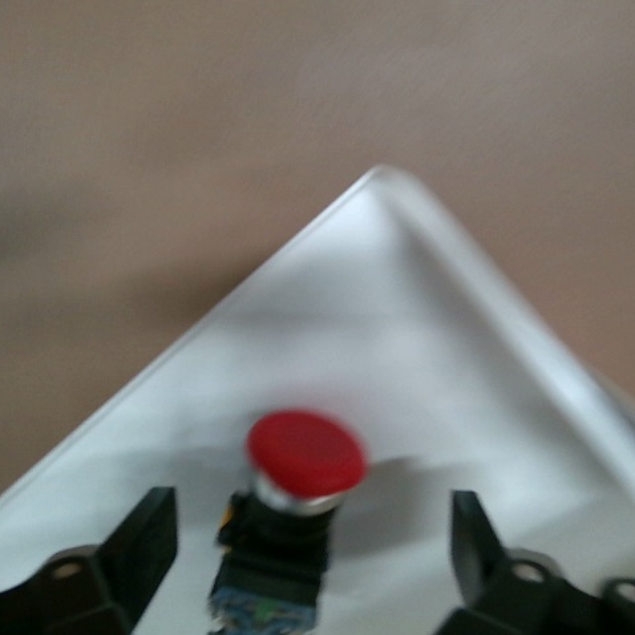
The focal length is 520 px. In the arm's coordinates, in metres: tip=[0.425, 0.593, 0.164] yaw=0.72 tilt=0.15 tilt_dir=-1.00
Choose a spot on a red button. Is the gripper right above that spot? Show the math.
Red button: pixel (307, 458)
Where the gripper would land: (333, 387)
Error right in the image ≈ -0.007 m
Error up in the image ≈ -0.005 m
Image right, in the arm's axes = (cos(yaw), sin(yaw)) = (cos(0.72), sin(0.72)) = (0.752, 0.659)
Image up, in the arm's axes = (-sin(yaw), cos(yaw)) = (-0.659, 0.752)
Move = error right × image right + error up × image up = -0.007 × (0.752, 0.659) + (-0.005) × (-0.659, 0.752) = (-0.002, -0.008) m
New position = tip + move = (0.425, 0.593) + (-0.002, -0.008) = (0.423, 0.585) m
Distance to move = √((-0.002)² + (-0.008)²) = 0.008 m
Lined up (within 0.02 m)? 0.008 < 0.02, so yes
